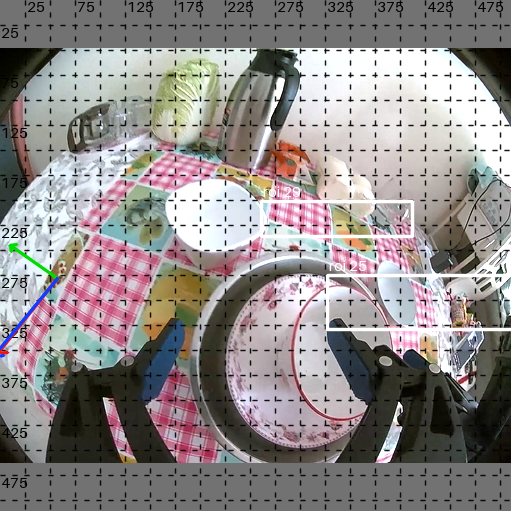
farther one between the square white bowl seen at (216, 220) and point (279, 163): Point (279, 163).
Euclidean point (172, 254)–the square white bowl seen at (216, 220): 3.2 in.
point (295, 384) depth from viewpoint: 4.3 in.
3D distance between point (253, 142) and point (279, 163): 3.1 in.
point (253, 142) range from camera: 13.1 in.
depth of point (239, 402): 5.1 in.
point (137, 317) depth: 7.4 in.
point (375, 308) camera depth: 6.3 in.
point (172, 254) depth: 9.4 in.
